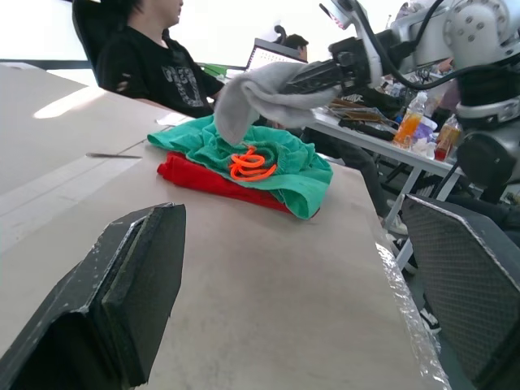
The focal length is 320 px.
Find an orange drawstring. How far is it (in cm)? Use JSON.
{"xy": [246, 162], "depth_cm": 41.7}
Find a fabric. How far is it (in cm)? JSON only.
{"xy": [136, 68], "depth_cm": 89.1}
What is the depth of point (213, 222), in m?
0.358
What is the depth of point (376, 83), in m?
0.325
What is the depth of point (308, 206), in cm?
38.8
